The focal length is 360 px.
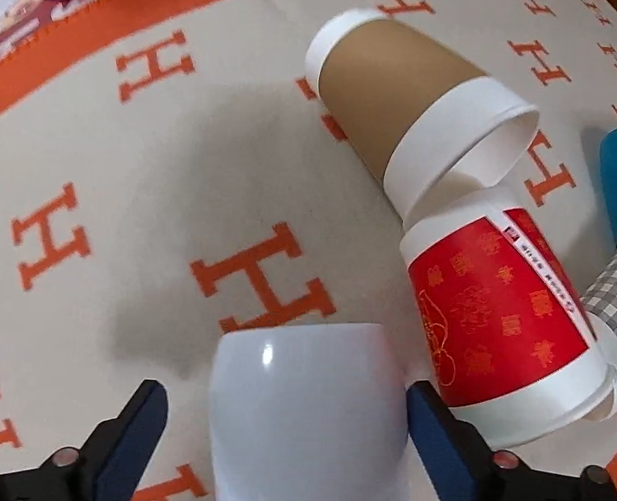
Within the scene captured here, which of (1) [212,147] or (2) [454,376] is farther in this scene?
(1) [212,147]

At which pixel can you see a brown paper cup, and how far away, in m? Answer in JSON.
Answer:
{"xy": [405, 91], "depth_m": 0.098}

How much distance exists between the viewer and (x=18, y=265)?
0.427 feet

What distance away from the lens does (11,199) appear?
0.14 m

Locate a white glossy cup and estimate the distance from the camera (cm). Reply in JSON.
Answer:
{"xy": [306, 456], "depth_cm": 8.0}

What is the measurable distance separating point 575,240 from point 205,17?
240 millimetres

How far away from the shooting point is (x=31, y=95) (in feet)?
0.52

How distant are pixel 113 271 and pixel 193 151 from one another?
0.06 meters

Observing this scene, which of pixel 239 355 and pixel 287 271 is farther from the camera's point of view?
pixel 287 271

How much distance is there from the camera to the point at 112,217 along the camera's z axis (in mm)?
138

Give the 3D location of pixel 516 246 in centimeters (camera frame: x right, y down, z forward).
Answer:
(6.1, -0.3, 9.2)

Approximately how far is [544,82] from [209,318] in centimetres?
24.6

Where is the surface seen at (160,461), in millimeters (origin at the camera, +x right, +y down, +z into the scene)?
(-58, 82, 114)

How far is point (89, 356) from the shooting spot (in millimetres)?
122

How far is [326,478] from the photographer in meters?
0.08

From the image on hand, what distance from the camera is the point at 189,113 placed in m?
0.15

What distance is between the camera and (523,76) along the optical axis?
0.584ft

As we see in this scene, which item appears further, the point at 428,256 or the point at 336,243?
the point at 336,243

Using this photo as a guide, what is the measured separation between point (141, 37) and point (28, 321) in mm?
170

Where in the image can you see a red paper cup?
(497, 317)
